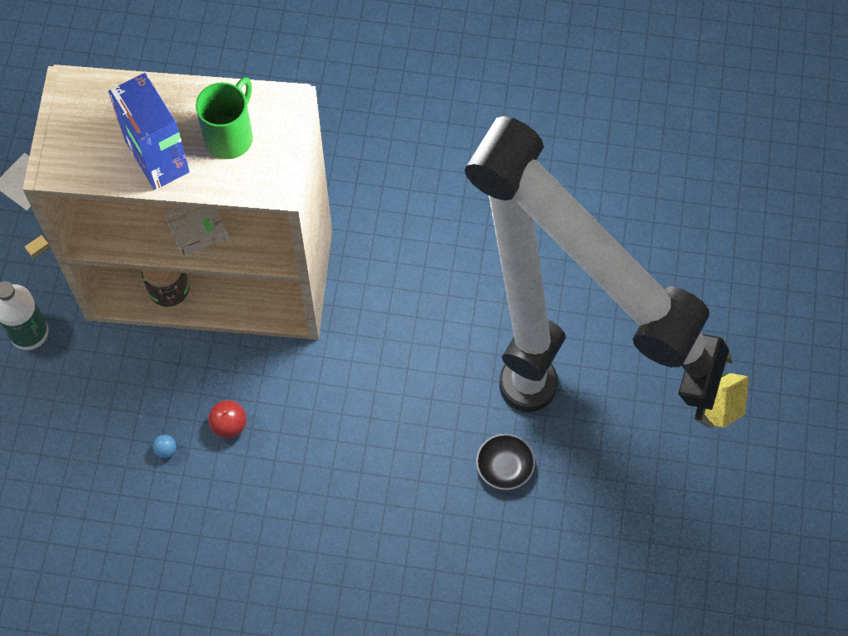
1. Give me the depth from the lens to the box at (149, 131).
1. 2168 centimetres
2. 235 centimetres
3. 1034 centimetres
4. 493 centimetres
2
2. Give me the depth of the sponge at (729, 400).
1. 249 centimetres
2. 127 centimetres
1
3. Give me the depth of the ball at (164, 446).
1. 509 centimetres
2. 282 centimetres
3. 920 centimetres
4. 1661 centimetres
2
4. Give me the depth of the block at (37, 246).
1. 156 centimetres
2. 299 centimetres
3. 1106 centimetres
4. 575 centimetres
2
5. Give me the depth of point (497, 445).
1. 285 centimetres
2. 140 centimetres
1
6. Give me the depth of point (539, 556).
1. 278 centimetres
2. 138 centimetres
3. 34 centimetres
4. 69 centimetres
1
